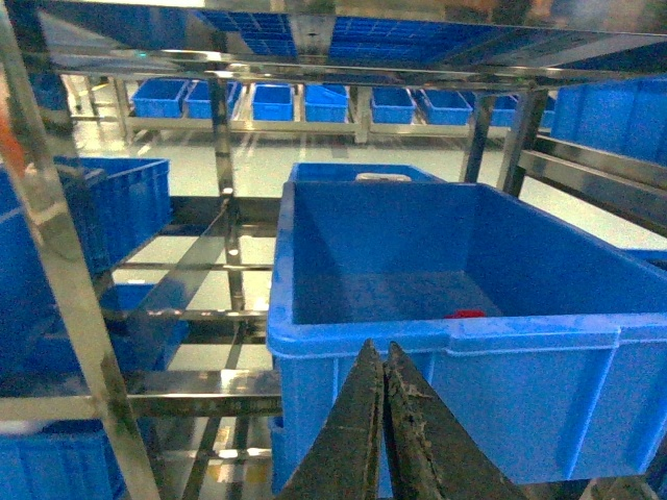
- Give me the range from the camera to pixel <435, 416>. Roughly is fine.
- approximately 7 cm
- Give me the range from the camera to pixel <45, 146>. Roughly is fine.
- approximately 32 cm
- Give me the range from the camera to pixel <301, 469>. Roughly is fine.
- approximately 6 cm
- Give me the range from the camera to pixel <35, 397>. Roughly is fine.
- approximately 46 cm
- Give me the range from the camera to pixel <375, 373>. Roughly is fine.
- approximately 8 cm
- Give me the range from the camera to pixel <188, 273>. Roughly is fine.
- approximately 74 cm
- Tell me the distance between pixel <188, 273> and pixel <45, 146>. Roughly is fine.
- approximately 44 cm
